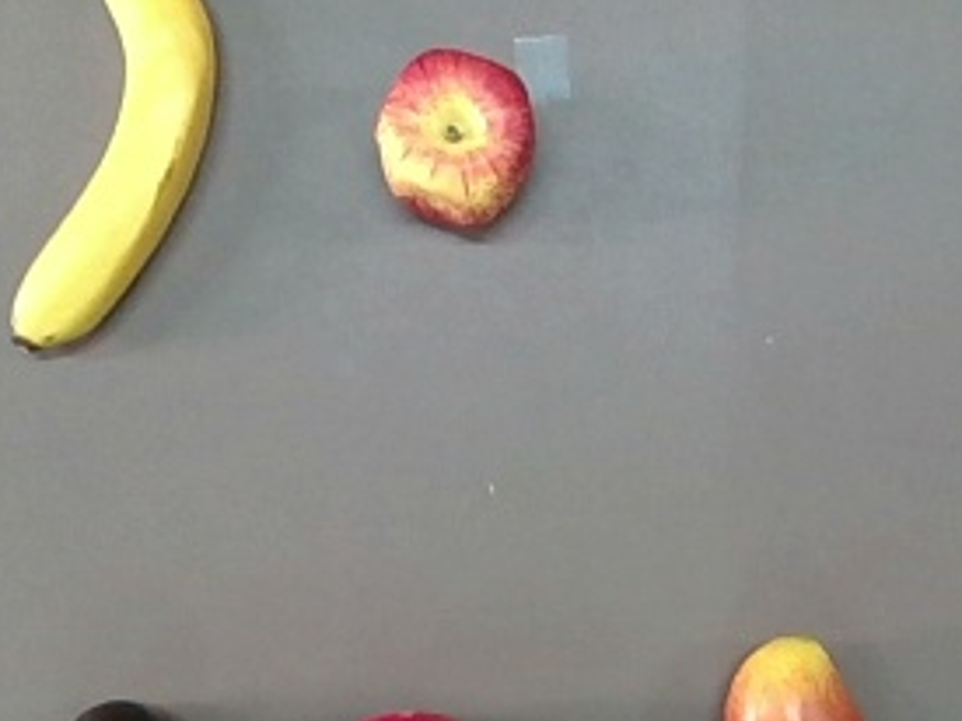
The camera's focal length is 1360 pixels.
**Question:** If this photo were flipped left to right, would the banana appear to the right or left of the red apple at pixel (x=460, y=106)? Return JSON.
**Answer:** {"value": "right"}

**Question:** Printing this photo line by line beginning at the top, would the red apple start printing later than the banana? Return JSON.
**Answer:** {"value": "no"}

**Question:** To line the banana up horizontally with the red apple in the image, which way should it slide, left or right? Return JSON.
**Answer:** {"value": "right"}

